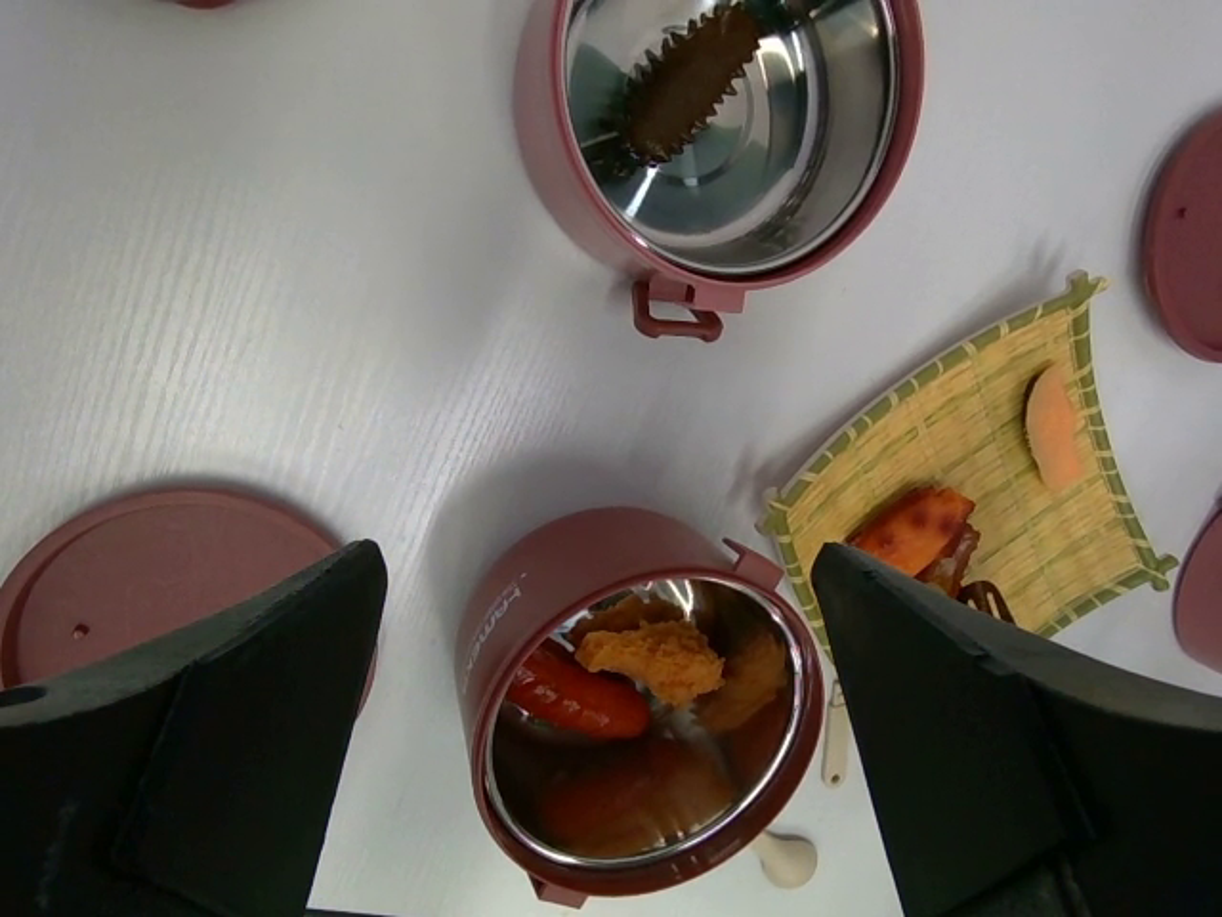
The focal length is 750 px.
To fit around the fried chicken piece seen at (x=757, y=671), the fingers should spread 3 cm.
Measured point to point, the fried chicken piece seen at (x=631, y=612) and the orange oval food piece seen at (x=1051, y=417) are 26 cm apart.
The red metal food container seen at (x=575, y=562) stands 9 cm high.
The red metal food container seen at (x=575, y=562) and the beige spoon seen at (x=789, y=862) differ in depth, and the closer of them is the red metal food container.
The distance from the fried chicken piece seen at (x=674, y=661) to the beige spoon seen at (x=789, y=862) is 20 cm.
